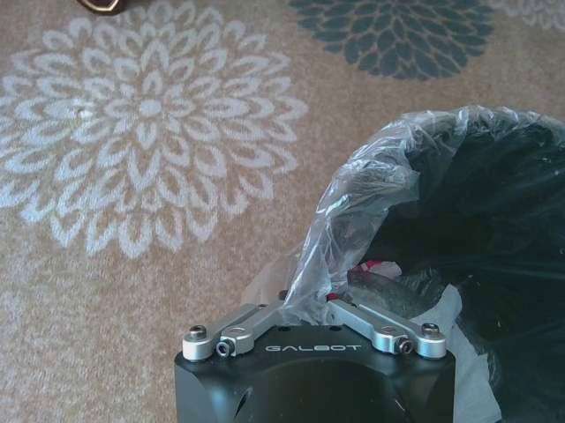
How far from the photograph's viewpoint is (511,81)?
590 millimetres

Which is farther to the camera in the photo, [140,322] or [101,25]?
[101,25]

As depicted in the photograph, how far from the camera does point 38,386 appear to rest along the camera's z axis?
365 millimetres

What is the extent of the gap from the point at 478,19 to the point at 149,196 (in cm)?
66.0

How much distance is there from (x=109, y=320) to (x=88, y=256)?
3.27 inches

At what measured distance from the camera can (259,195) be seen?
18.52 inches

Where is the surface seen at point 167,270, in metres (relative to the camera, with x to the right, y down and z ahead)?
(-0.142, 0.066, 0.422)

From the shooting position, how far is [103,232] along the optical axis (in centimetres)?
43.2

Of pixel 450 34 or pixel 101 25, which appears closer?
pixel 101 25

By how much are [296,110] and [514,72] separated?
39.7 centimetres

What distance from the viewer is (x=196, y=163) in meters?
0.480

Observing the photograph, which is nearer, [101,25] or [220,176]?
[220,176]

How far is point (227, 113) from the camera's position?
51.5 cm

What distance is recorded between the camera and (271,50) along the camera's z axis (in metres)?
0.568

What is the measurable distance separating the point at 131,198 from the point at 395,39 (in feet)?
1.668

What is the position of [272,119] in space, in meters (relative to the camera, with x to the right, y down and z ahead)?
(-0.018, -0.145, 0.518)

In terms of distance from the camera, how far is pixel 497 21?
64.2 cm
